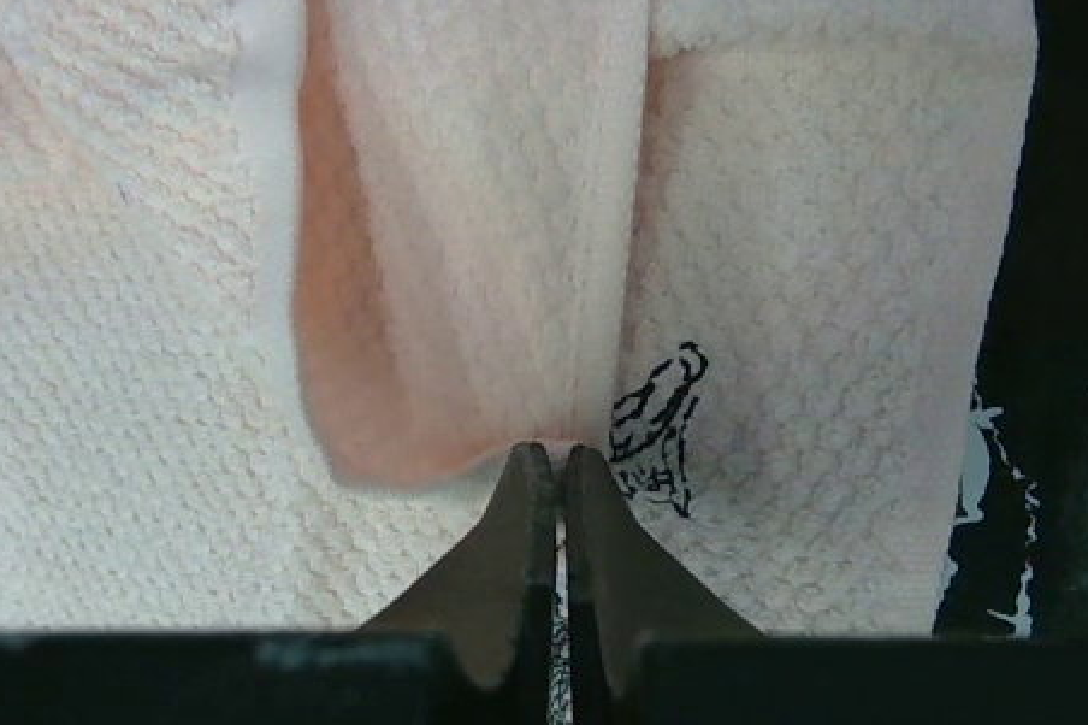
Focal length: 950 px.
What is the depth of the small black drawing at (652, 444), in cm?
15.1
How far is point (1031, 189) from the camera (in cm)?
12.5
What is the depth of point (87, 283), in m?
0.18
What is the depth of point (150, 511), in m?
0.19
